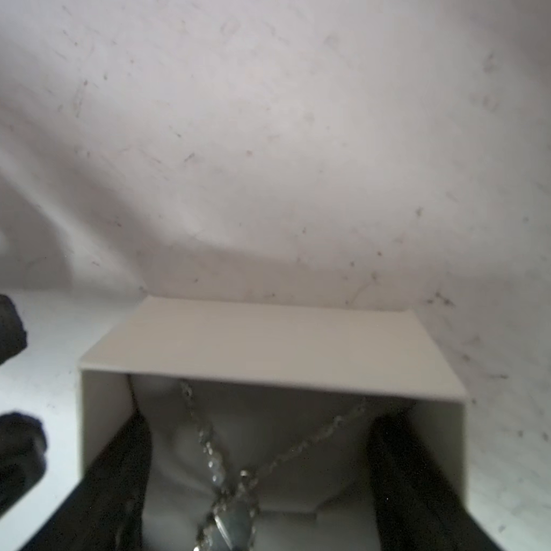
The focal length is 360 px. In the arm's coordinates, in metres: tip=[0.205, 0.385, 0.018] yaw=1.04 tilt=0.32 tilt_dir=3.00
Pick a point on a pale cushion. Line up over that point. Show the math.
Pale cushion: at (310, 491)
Spot straight below the gripper: (262, 434)
Offset right in the picture ≈ 0.012 m
Offset up in the picture ≈ -0.011 m
Picture right, in the arm's axes = (cos(yaw), sin(yaw)) = (cos(1.04), sin(1.04)) = (0.506, 0.862)
Picture up, in the arm's axes = (-sin(yaw), cos(yaw)) = (-0.862, 0.506)
Move = offset right · picture right + offset up · picture up = 0.012 · (0.506, 0.862) + (-0.011) · (-0.862, 0.506) = (0.016, 0.005) m
Target = tip + move = (0.205, 0.385) + (0.016, 0.005) = (0.221, 0.390) m
Distance to move = √(0.016² + 0.005²) = 0.017 m
Lined up already (within 0.02 m)? 0.017 < 0.02, so yes
